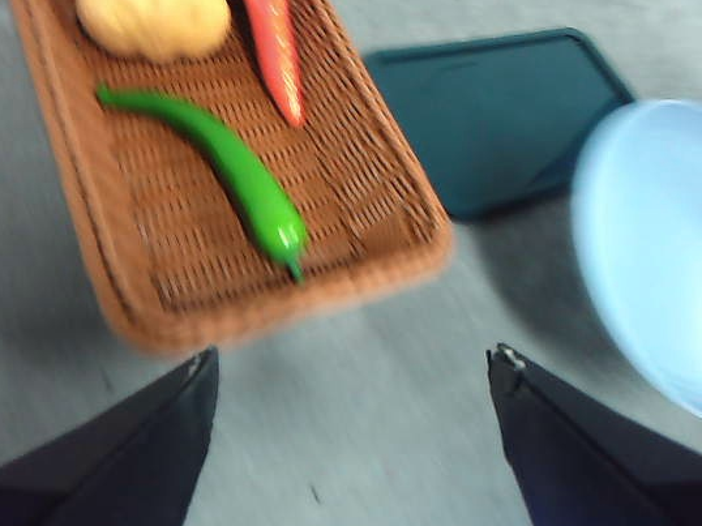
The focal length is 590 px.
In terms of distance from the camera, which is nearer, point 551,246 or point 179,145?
point 179,145

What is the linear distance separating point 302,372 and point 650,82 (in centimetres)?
48.2

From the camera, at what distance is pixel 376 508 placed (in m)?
0.328

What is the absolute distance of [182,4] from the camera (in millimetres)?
368

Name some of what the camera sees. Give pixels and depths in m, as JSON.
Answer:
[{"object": "dark board", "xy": [496, 107], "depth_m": 0.503}, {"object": "green pepper", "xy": [235, 176], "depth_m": 0.349}, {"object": "wicker basket", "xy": [360, 161], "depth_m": 0.384}]

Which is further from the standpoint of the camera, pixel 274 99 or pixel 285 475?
pixel 274 99

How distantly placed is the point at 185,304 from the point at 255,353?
0.049 m

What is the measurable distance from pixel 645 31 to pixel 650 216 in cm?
33.5

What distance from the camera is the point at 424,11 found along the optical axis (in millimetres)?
542

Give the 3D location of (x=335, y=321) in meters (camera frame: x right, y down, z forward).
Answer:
(-0.009, 0.037, 0.371)

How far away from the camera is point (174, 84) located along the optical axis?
1.318 ft

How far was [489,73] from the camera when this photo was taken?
1.714ft

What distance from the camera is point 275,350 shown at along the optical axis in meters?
0.351

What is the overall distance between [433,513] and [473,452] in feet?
0.145

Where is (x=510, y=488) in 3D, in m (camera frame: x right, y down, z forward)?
(0.094, 0.133, 0.355)

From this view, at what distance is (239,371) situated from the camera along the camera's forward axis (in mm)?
339

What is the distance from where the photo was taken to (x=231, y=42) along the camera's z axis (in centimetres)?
43.2

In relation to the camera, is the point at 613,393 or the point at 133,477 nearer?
the point at 133,477
